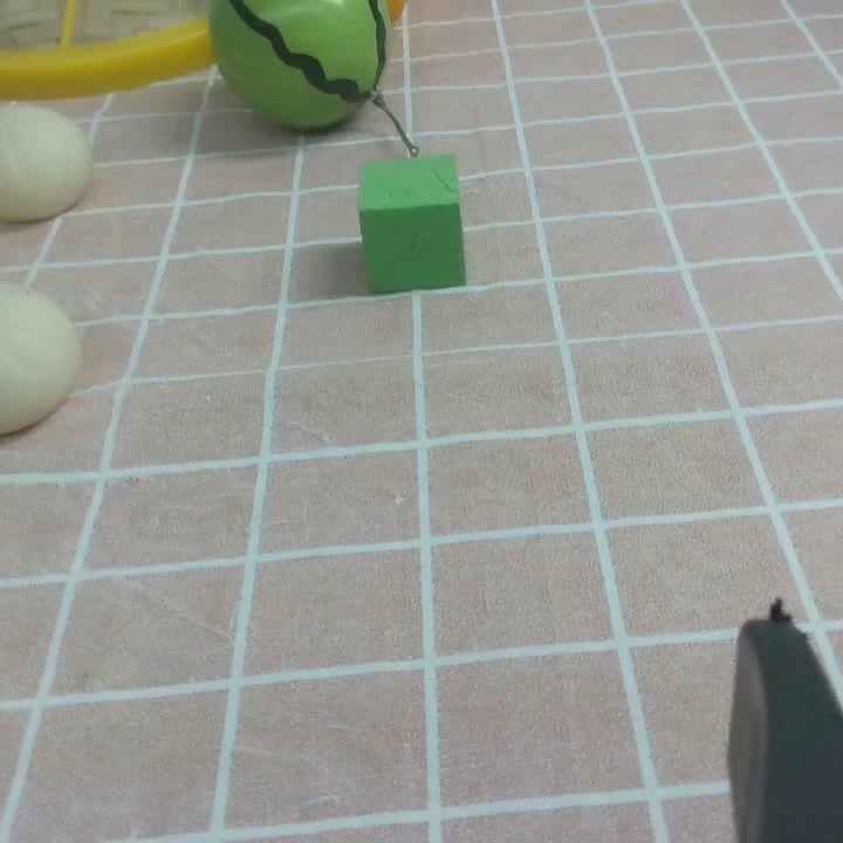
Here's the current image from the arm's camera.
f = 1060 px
what depth is the green cube at
Answer: The green cube sits 36.9 cm from the camera.
Give your best guess for how wide the green cube is.
Answer: A grasp on the green cube requires a jaw opening of about 3.4 cm.
